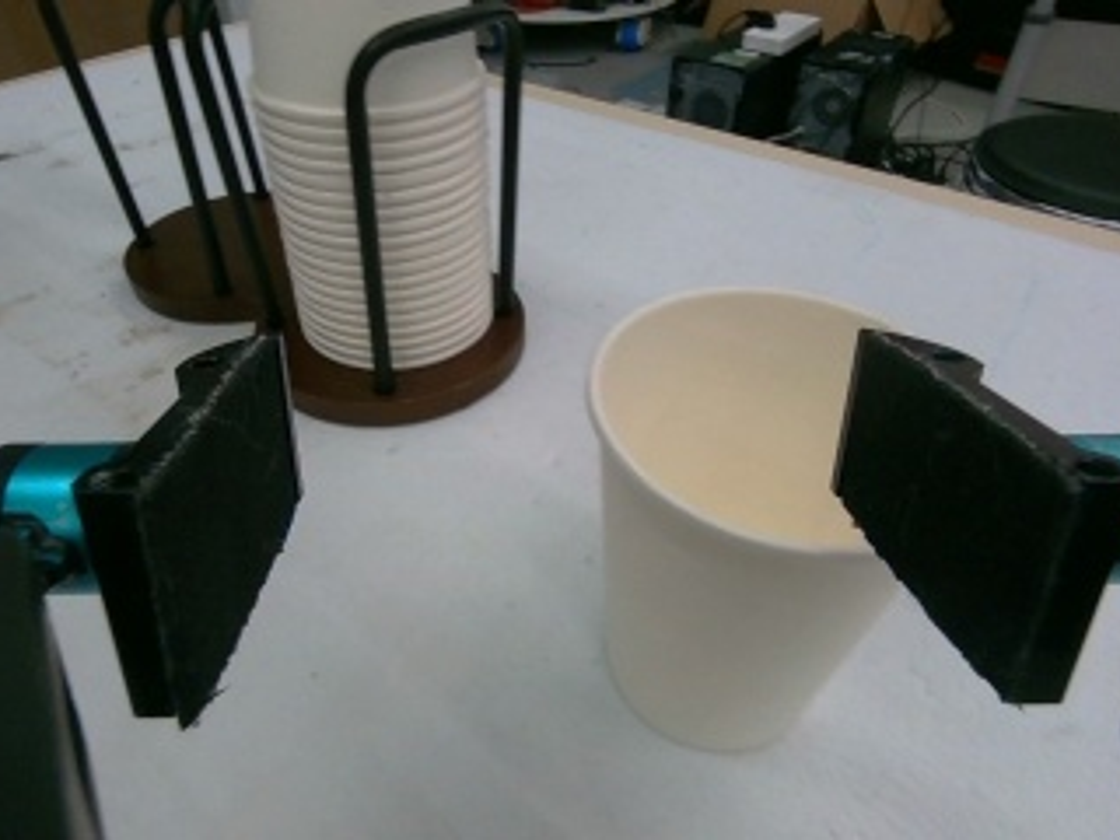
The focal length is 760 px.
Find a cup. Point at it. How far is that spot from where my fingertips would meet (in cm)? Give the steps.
Where the fingertips would meet: pixel (566, 463), depth ≈ 11.2 cm
Cup: pixel (750, 586), depth ≈ 12.8 cm
Forward = object depth − fingertip depth = 12.8 − 11.2 = 1.6 cm
Right of the fingertips ≈ 3.2 cm
Down from the fingertips ≈ 2.2 cm
Distance = √(forward² + right² + down²) = √(1.6² + 3.2² + 2.2²) = 4.2 cm
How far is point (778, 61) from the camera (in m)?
1.548
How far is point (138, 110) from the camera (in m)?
0.527
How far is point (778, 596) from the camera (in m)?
0.128
